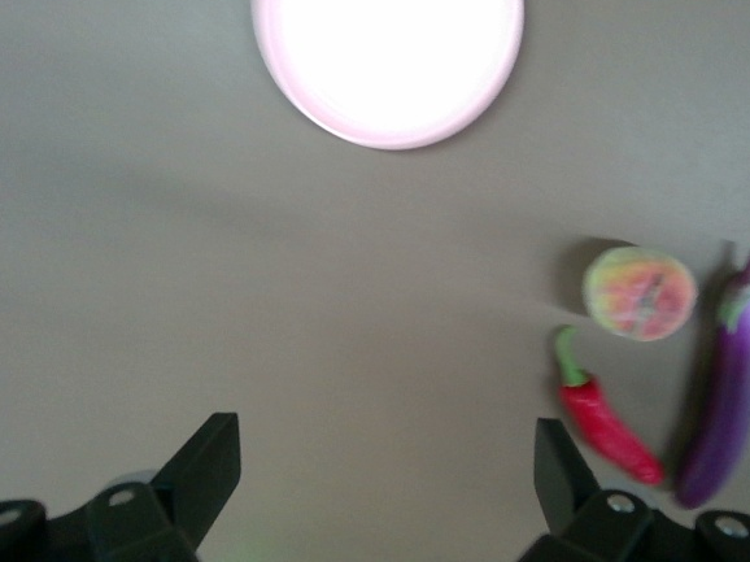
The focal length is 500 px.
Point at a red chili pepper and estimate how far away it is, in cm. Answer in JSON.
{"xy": [601, 426], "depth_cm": 43.9}
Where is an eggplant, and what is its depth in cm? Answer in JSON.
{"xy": [710, 458], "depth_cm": 43.9}
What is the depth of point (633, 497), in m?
0.105
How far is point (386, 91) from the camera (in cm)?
40.1
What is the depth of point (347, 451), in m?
0.495
